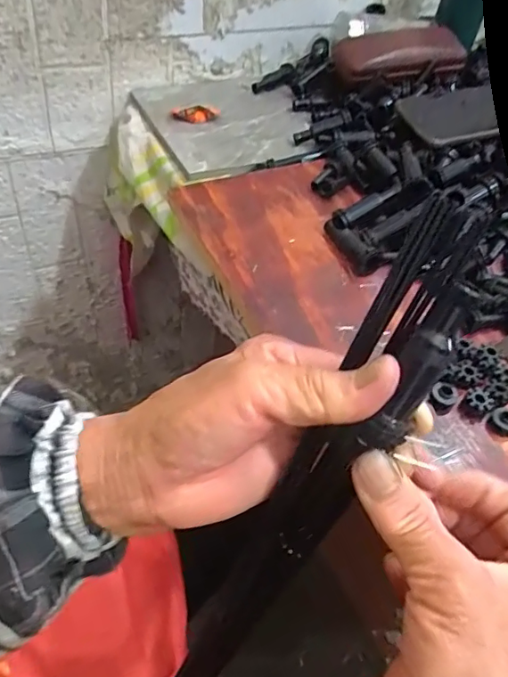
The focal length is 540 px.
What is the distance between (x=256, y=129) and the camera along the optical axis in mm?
638

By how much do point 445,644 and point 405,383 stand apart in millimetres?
89

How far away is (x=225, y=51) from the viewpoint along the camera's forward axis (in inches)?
27.35

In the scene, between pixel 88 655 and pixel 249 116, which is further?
pixel 249 116

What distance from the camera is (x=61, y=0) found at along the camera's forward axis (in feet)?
1.860

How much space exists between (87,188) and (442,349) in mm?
664

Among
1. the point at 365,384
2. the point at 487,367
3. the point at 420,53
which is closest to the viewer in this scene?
the point at 365,384

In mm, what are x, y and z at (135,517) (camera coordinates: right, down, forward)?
(-50, 77, 230)

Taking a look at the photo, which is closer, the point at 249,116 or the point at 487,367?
the point at 487,367

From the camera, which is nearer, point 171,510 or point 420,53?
point 171,510

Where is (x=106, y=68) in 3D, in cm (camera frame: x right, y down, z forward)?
(-17.7, -32.5, 64.6)

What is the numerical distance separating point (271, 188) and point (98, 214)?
34.7cm

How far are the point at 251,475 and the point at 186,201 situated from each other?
337 mm

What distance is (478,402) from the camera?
1.231ft

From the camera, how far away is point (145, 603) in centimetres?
46.2

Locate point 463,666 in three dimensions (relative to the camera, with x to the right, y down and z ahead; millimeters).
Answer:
(69, 108, 177)

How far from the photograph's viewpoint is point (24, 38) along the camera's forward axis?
58.4 centimetres

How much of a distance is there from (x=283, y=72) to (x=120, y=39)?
0.696 ft

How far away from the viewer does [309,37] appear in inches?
28.72

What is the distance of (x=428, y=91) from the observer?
0.618 metres

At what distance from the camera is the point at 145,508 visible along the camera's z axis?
0.226 meters

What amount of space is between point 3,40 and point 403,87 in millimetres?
446

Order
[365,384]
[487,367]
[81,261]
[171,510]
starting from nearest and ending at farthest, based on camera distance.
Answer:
[365,384] < [171,510] < [487,367] < [81,261]
